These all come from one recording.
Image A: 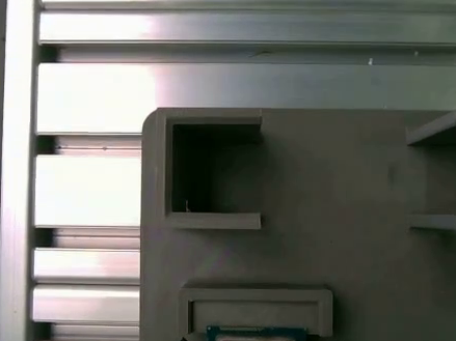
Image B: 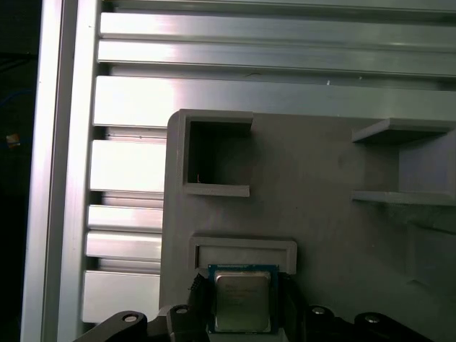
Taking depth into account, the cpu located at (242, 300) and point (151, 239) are 6 cm apart.
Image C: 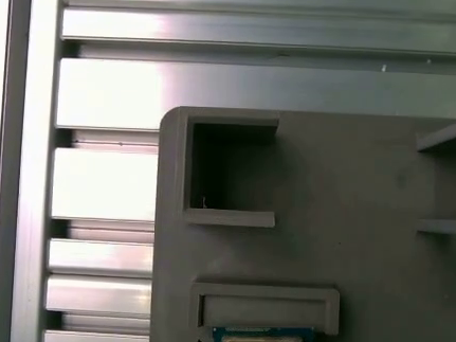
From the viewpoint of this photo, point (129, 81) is 19 cm away.
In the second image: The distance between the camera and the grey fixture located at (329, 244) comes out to 16 cm.
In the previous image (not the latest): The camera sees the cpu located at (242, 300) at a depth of 15 cm.
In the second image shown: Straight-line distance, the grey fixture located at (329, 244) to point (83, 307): 15 cm.
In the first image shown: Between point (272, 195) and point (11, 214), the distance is 11 cm.
